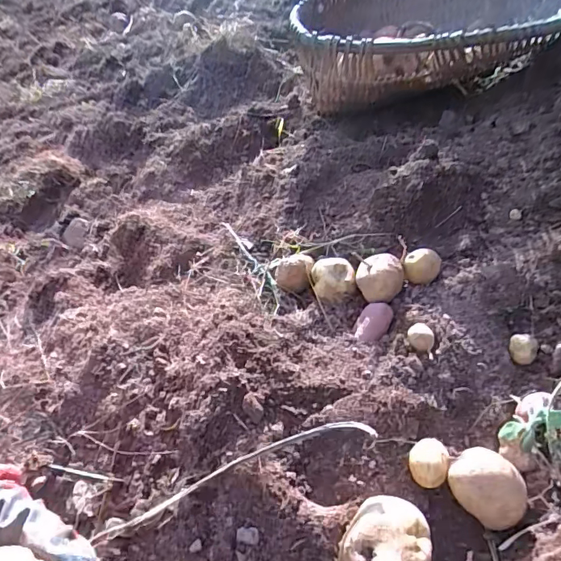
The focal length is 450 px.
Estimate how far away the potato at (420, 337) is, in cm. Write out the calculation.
Opposite edges: (421, 322), (421, 352)
Physical span ≈ 3.4 cm
Span in the image = 352 - 322 = 30 px
Depth = focal length × physical span / span in the image = 450 × 3.4 / 30 = 51.0 cm
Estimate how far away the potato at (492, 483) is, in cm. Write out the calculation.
Opposite edges: (456, 458), (522, 517)
Physical span ≈ 8.3 cm
Span in the image = √((522 - 456)² + (517 - 458)²) = 89 px
Depth = focal length × physical span / span in the image = 450 × 8.3 / 89 = 42.0 cm
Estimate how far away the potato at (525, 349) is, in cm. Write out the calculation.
Opposite edges: (523, 333), (523, 365)
Physical span ≈ 3.6 cm
Span in the image = 365 - 333 = 32 px
Depth = focal length × physical span / span in the image = 450 × 3.6 / 32 = 50.6 cm
